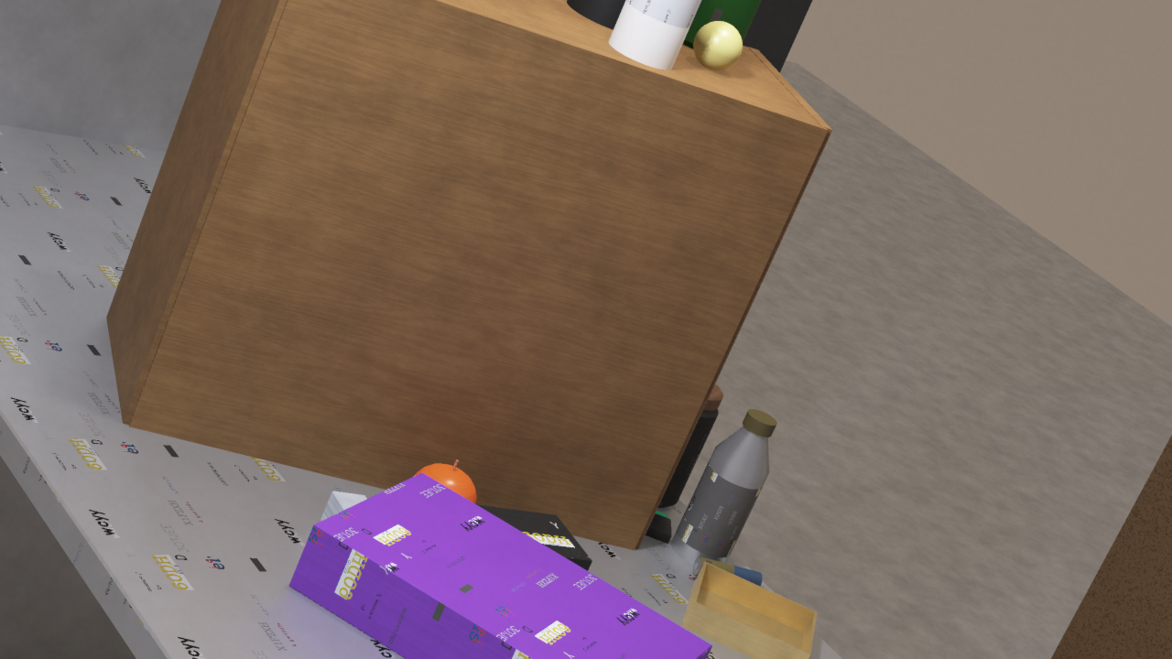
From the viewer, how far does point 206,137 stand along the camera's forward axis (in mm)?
2033

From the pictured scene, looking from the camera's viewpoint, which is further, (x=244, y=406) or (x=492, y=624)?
(x=244, y=406)

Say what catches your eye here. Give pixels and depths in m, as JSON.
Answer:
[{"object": "plug", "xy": [660, 527], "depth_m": 2.275}, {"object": "ball", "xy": [718, 46], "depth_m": 2.089}]

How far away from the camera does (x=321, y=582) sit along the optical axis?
1.887 meters

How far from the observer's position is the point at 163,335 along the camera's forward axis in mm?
2014

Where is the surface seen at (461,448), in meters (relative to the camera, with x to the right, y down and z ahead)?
(-0.112, 0.107, 2.133)

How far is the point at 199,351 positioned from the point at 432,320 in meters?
0.203

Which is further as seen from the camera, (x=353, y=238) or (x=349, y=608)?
(x=353, y=238)

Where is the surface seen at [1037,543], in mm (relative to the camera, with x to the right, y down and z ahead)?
(941, 445, 4942)

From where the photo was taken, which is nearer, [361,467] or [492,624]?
[492,624]

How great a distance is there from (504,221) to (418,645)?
1.290 ft

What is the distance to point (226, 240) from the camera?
1.990 metres

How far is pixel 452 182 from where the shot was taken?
2018 mm

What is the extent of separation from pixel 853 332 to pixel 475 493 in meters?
3.758

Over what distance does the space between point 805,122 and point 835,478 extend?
279.9cm

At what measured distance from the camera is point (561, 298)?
209.2cm

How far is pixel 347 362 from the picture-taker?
2068mm

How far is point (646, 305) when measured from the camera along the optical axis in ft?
6.941
